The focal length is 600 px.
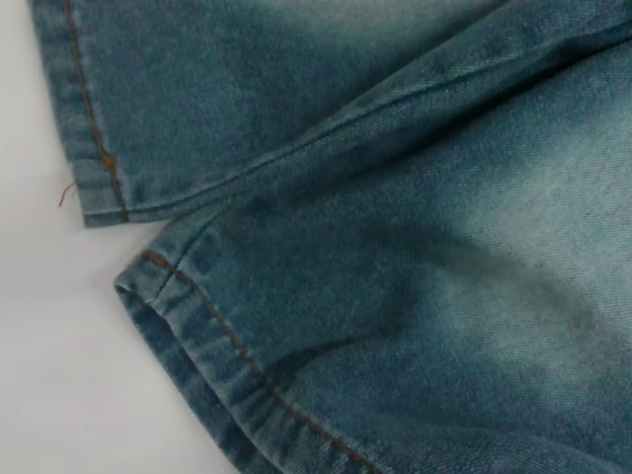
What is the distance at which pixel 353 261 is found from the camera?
224 mm

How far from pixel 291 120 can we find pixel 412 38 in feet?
0.183

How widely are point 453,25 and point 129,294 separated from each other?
0.520 feet

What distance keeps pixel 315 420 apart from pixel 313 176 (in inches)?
3.42

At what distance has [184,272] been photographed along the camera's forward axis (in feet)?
0.726

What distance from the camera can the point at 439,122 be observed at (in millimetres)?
216

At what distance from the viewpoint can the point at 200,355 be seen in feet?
0.731

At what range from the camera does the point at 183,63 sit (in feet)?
0.770

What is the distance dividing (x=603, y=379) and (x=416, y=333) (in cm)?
6.8

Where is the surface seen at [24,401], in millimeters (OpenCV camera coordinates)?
(-106, 60, 226)

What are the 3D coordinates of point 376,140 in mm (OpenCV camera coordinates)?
(24, -36, 218)

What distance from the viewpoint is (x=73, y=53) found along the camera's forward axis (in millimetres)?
236

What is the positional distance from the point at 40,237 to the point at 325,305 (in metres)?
0.111

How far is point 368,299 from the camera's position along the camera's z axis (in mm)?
222

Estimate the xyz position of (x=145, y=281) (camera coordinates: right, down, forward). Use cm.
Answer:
(-5.9, 1.5, 21.9)

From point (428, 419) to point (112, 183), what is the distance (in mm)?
143

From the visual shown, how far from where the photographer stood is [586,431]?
214 millimetres

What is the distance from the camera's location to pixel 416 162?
215 millimetres
